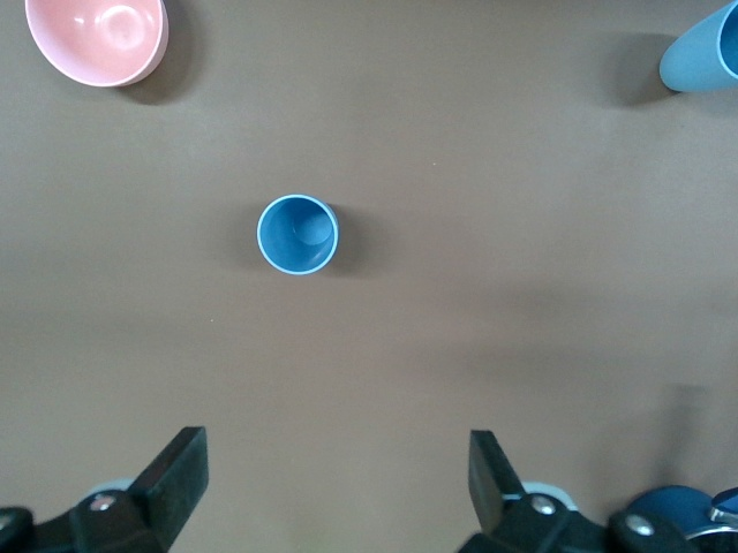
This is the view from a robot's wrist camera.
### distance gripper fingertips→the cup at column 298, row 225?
400 millimeters

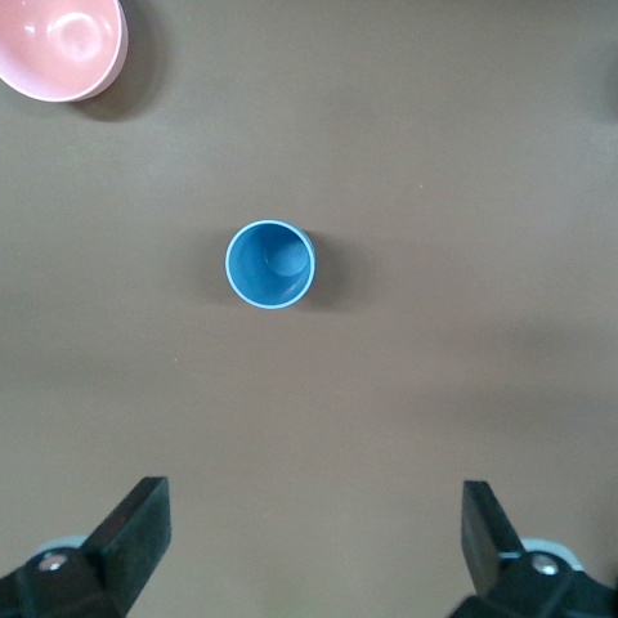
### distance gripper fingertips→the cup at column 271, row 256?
404 millimeters

